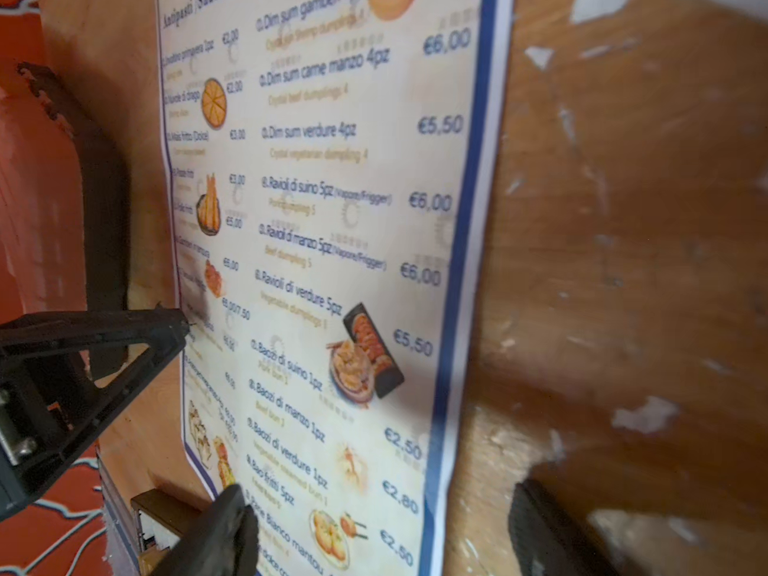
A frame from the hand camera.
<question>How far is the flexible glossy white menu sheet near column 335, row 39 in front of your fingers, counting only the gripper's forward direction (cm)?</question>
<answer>approx. 7.6 cm</answer>
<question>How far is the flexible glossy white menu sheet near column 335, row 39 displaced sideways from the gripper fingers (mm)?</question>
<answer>left by 16 mm</answer>
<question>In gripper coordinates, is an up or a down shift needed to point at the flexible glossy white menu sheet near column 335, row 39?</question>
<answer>up</answer>
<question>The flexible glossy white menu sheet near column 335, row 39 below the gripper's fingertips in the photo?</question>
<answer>no</answer>
